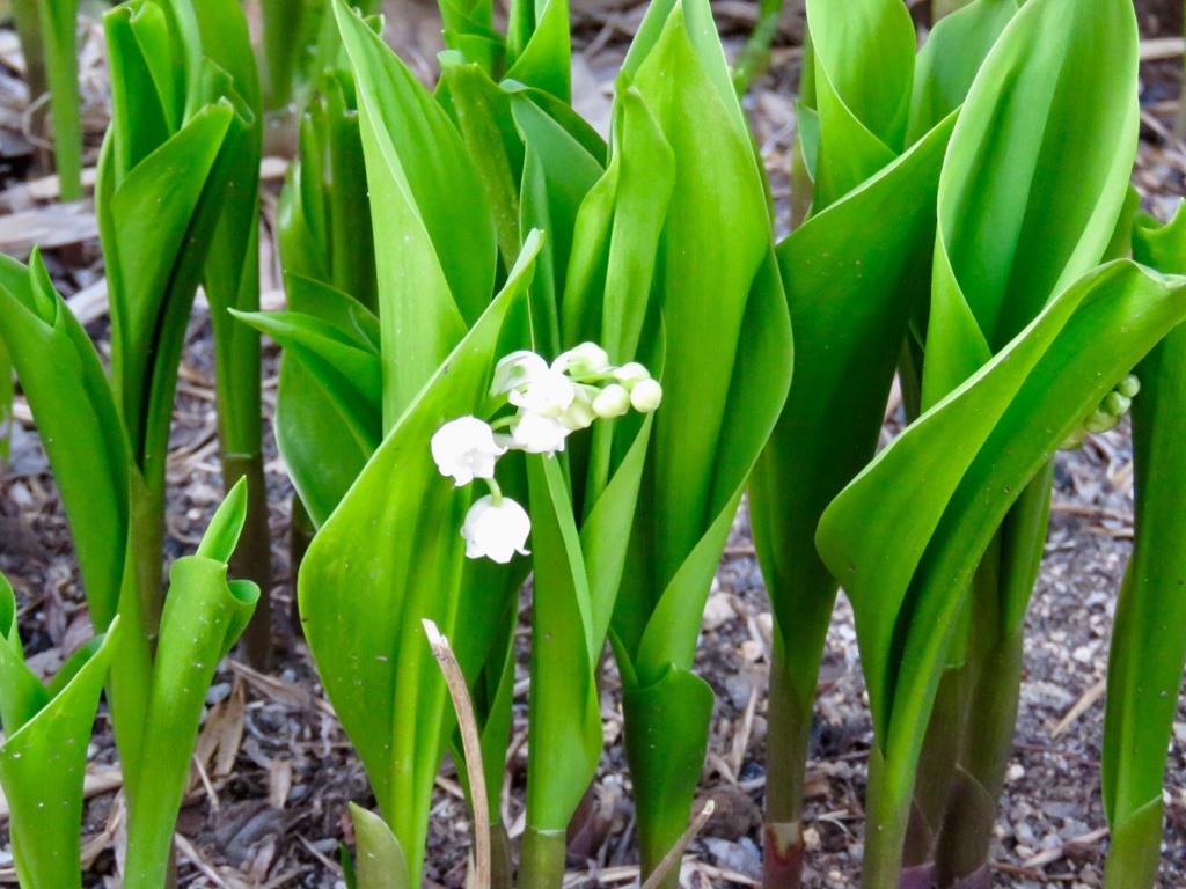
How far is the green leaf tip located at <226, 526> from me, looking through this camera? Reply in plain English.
Around 26.2 cm.
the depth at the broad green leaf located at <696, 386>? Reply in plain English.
Approximately 26.9 cm.
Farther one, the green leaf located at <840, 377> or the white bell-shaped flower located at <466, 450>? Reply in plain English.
Farther: the green leaf
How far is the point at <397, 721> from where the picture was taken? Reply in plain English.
Looks like 27.2 cm.
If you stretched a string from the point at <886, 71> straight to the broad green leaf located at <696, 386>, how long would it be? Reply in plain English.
That's roughly 5.9 cm.
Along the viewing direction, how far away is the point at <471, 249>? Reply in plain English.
About 26.6 cm from the camera.
